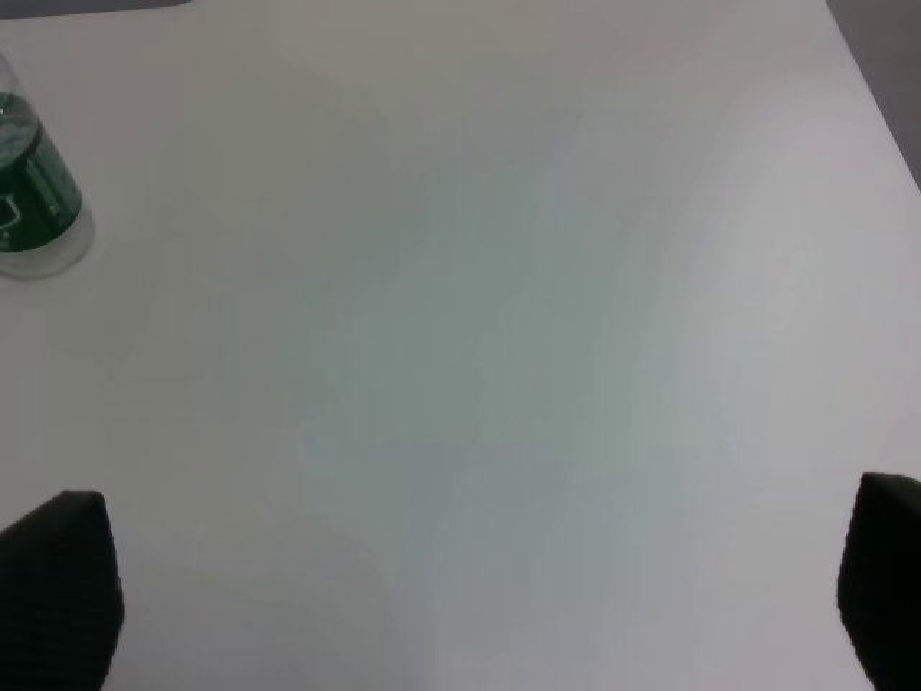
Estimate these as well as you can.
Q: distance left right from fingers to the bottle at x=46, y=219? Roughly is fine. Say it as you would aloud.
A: Left one hundred seventy-five millimetres
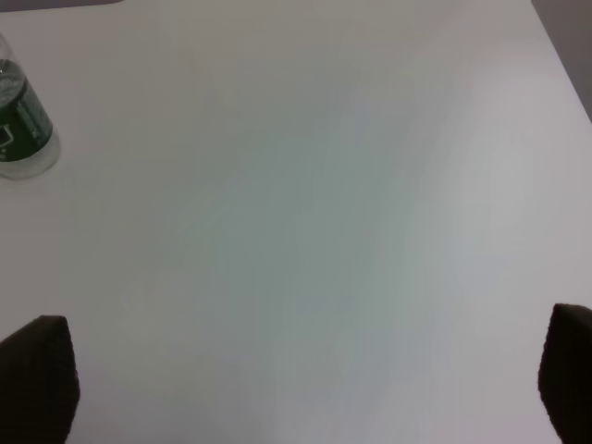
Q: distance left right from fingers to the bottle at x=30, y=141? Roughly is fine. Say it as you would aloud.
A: Left one hundred seventy-five millimetres
